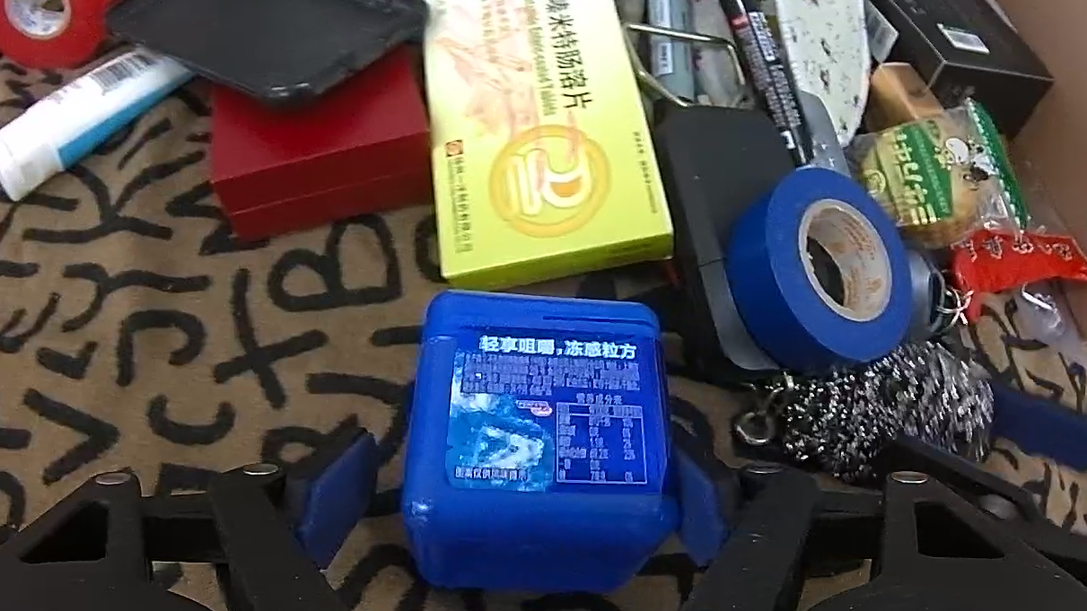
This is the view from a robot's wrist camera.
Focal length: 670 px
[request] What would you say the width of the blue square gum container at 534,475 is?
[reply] approximately 1.9 in
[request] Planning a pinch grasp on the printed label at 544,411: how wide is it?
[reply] approximately 1.4 in
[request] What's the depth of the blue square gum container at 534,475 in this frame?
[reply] approximately 4.6 in
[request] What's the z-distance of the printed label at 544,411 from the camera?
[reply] approximately 4.9 in
